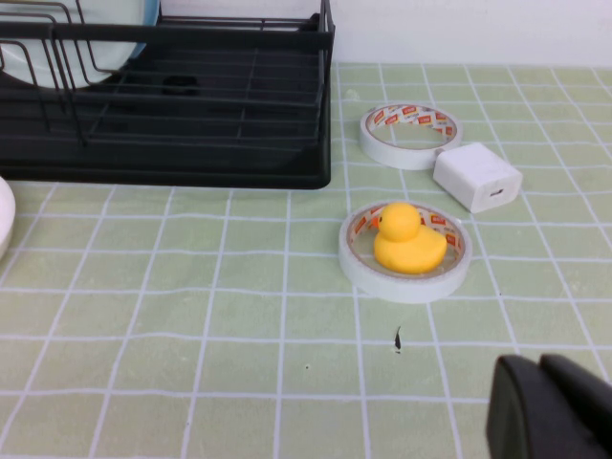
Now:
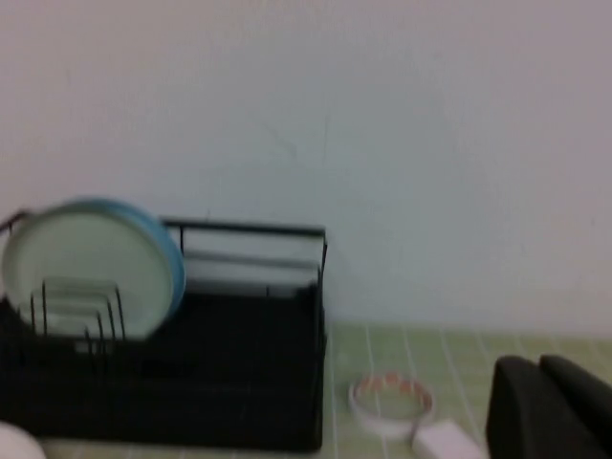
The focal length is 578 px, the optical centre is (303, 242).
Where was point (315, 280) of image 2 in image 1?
[317, 11]
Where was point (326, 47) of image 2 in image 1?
out of view
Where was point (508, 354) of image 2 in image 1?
[544, 86]
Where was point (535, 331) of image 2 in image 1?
[575, 63]
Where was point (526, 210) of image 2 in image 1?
out of view
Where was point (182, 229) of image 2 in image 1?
out of view
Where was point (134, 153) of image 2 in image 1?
out of view
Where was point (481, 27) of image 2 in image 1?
out of view
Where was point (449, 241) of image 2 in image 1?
out of view
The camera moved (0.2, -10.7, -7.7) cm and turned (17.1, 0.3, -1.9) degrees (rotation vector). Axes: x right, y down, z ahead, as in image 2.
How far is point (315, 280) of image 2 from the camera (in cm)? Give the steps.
In image 1: (317, 11)
Lens distortion: small
Without the rotation = (317, 11) rotated by (-17.1, -0.3, 1.9) degrees = (317, 195)
Parallax in y = 195 - 280 = -85 px
Pixels from centre = 195 - 242 = -47 px
Depth = (focal length * move down - pixels from centre * move ahead) / parallax = (578 * (-10.7) - (-47) * (-7.7)) / (-85) = (-6184.6 - 361.9) / (-85) = -6546.5 / (-85) = 77.0 cm
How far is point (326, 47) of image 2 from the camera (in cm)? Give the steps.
In image 1: out of view, so can't triangulate
Depth by eye ~ 65.0 cm
